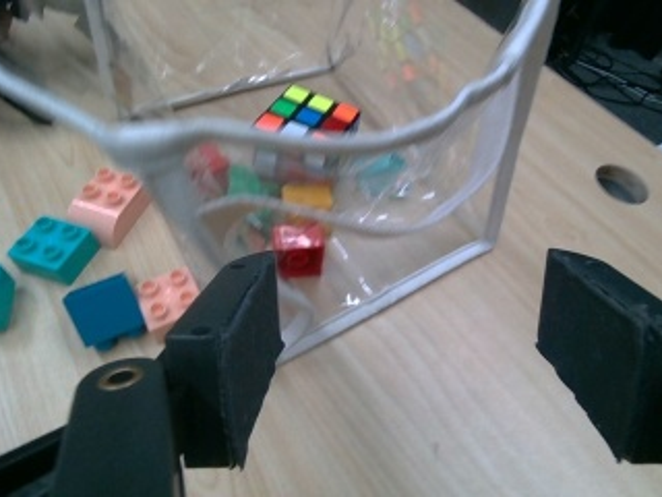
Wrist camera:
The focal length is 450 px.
(1) depth of the pink brick at (108, 206)
Measure in inches. A rough figure will do. Format: JSON
Solution: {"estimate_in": 11}
(2) From the camera, how far is the blue brick at (54, 251) in inches? A rough figure will do. Format: JSON
Solution: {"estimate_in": 10}
